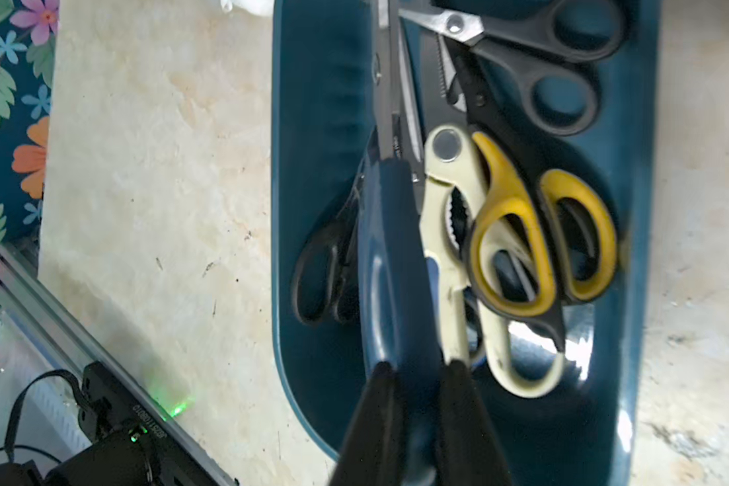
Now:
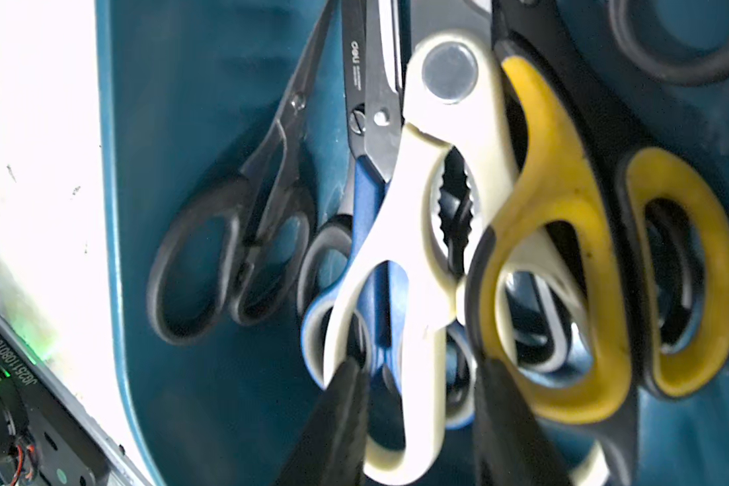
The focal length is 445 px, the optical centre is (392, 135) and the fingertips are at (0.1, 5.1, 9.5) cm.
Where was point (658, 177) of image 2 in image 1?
[560, 185]
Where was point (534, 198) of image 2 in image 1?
[493, 202]
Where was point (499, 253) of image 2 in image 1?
[478, 234]
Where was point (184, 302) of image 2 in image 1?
[309, 301]
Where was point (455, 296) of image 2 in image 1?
[463, 270]
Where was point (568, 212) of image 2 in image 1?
[513, 208]
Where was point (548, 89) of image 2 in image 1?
[495, 145]
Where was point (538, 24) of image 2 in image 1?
[487, 114]
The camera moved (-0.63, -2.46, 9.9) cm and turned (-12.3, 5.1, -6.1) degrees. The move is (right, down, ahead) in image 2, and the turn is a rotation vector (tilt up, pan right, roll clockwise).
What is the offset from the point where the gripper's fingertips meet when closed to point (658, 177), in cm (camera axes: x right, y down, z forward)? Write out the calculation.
In image 1: (560, 185)
Lens distortion: small
With the camera's turn undone = (560, 185) rotated by (12.3, -5.1, 6.1) degrees = (514, 104)
Disparity in x = 514 - 658 = -144 px
Pixels from centre = 514 - 392 = 122 px
Depth = (focal length * move right - pixels from centre * move ahead) / disparity = (445 * (-0.63) - 122 * 9.9) / (-144) = (-280.35 - 1207.8) / (-144) = -1488.15 / (-144) = 10.3 cm
Right of the camera = (x - centre x) * depth / focal length = (658 - 392) * 10.3 / 445 = 6.2 cm
Down from the camera = (y - centre y) * depth / focal length = (177 - 135) * 10.3 / 445 = 1.0 cm
From the fingertips = (right, down, depth) - fingertips = (6.2, 1.0, 10.3) - (0.1, 5.1, 9.5) = (6.1, -4.1, 0.8) cm
Between the fingers? no
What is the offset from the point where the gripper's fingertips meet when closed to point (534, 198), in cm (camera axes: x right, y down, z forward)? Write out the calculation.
In image 1: (493, 202)
Lens distortion: small
With the camera's turn undone = (493, 202) rotated by (12.3, -5.1, 6.1) degrees = (449, 114)
Disparity in x = 449 - 534 = -85 px
Pixels from centre = 449 - 392 = 57 px
Depth = (focal length * move right - pixels from centre * move ahead) / disparity = (445 * (-0.63) - 57 * 9.9) / (-85) = (-280.35 - 564.3) / (-85) = -844.65 / (-85) = 9.9 cm
Right of the camera = (x - centre x) * depth / focal length = (534 - 392) * 9.9 / 445 = 3.2 cm
Down from the camera = (y - centre y) * depth / focal length = (198 - 135) * 9.9 / 445 = 1.4 cm
From the fingertips = (right, down, depth) - fingertips = (3.2, 1.4, 9.9) - (0.1, 5.1, 9.5) = (3.1, -3.7, 0.4) cm
Between the fingers? no
